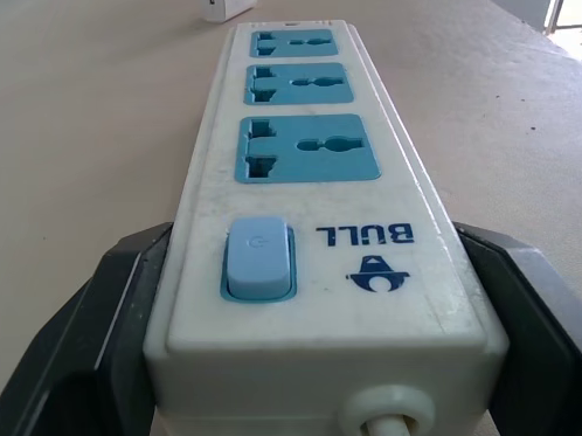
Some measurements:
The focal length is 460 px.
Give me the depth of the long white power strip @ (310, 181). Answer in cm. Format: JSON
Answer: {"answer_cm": 10.2}
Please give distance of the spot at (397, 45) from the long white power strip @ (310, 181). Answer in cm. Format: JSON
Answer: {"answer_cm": 19.4}
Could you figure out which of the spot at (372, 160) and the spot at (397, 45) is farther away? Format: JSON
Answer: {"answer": "spot at (397, 45)"}
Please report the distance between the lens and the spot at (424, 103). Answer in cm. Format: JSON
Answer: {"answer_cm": 20.5}
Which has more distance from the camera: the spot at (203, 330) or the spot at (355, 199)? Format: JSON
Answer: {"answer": "spot at (355, 199)"}
